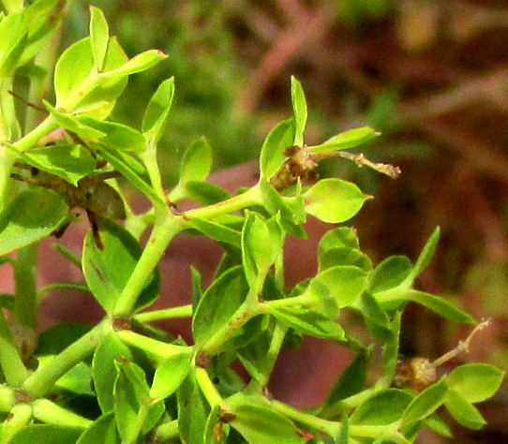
The depth of the plant stem seen at (147, 262) is 3.0 inches.
The range from the camera to the narrow leaf seen at (298, 111) is 3.0 inches.
Looking through the camera, the brown seed capsule seen at (415, 374) is about 3.4 inches away.
